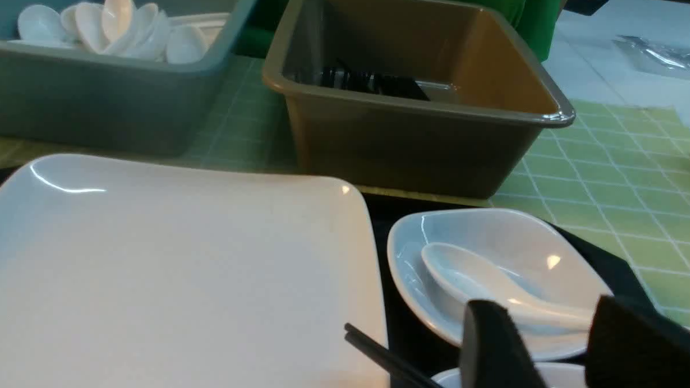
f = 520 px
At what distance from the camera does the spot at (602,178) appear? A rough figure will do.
About 427 mm.
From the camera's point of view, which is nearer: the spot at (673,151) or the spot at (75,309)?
Closer: the spot at (75,309)
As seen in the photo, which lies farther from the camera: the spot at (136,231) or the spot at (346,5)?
The spot at (346,5) is further.
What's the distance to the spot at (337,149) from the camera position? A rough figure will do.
355 mm.
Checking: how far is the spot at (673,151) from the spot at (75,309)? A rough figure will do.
About 496 mm, straight-line.
